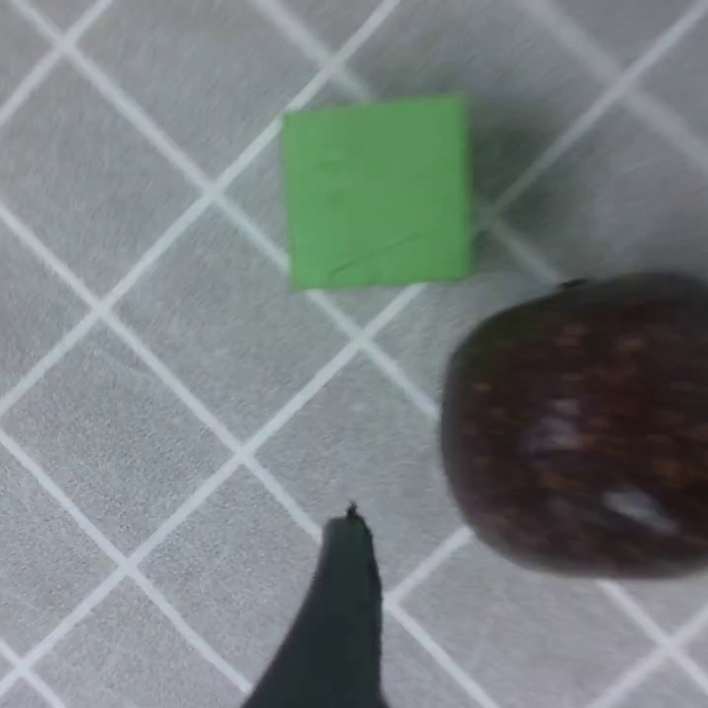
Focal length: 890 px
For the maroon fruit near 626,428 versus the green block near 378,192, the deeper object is the green block.
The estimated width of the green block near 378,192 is 1.4 inches.
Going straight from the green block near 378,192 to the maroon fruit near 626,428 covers 2.4 inches.
